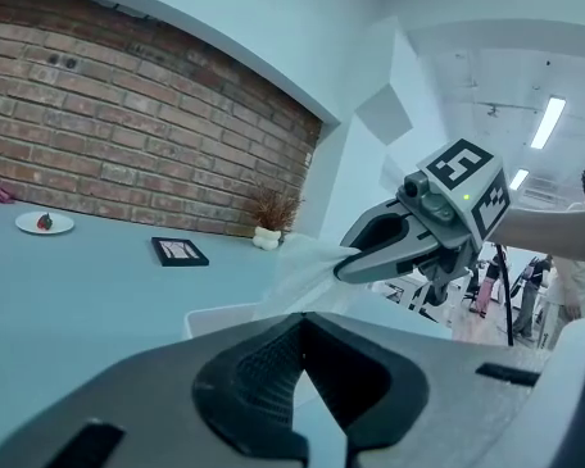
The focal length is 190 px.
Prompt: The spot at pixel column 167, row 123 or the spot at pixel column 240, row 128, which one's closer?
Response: spot at pixel column 167, row 123

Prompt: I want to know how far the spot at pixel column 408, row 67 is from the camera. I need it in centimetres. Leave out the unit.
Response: 74.6

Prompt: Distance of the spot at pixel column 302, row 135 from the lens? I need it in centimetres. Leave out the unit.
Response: 88.7

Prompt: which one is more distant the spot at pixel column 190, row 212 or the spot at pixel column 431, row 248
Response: spot at pixel column 190, row 212

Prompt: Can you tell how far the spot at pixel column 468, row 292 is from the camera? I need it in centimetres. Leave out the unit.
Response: 299.4

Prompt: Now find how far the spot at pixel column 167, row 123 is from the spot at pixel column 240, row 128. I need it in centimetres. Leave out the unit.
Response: 27.6

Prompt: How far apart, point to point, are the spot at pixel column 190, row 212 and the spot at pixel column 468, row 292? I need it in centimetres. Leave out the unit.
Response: 470.8

